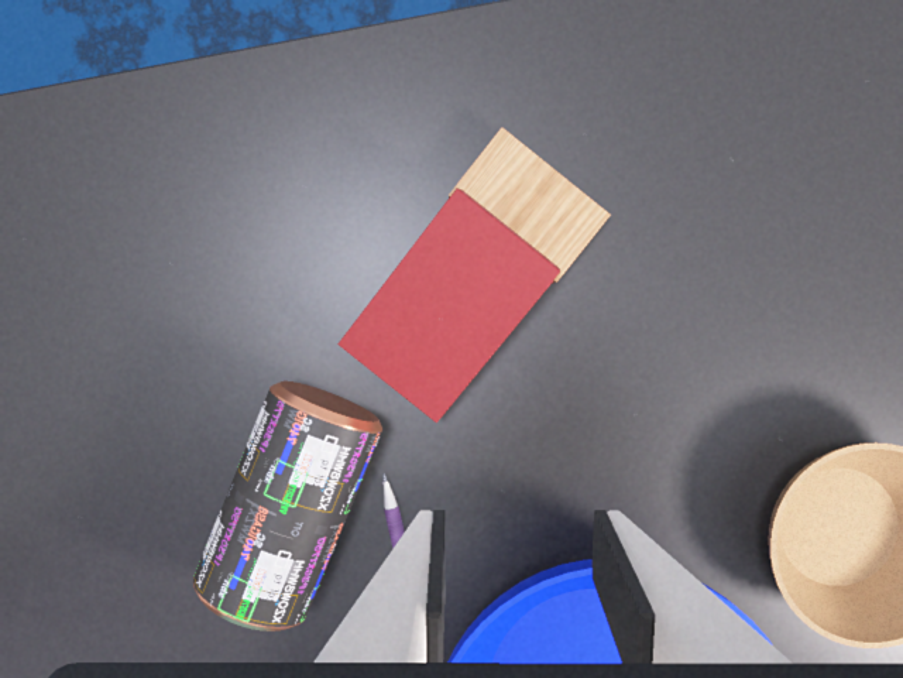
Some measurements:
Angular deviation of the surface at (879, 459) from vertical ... 27°
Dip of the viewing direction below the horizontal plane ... 88°
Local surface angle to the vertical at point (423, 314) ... 80°
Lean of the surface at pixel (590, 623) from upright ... 90°
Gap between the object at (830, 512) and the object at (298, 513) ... 221 millimetres
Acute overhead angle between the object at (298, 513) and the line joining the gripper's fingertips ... 68°
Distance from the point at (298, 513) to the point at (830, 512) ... 312 millimetres
